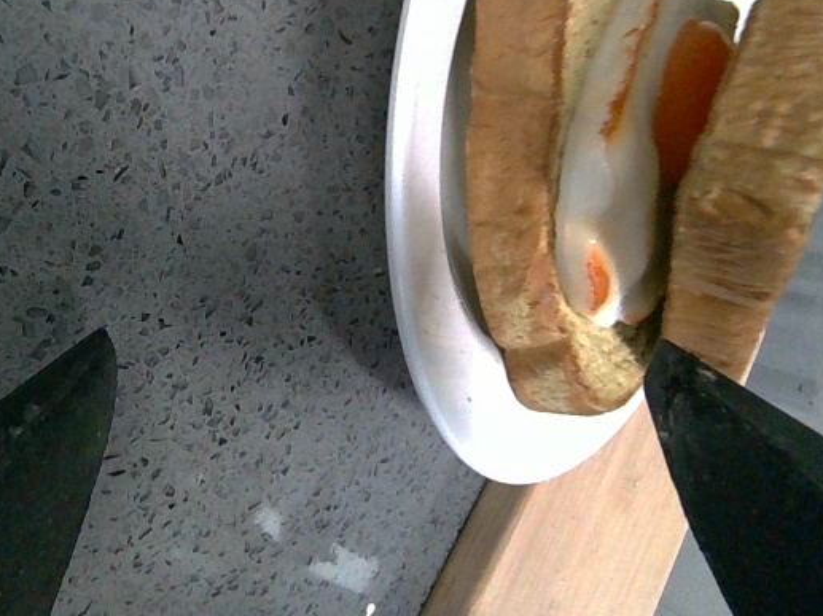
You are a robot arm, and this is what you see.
Q: in the gripper frame, how should the end effector translate to align with the plate at (508,441)? Give it in inches. Spell it out.
=> right: one inch / down: two inches
Is the plate at (508,441) beyond where the jaws end up after a 2.4 inches advance along their pointing direction?
=> no
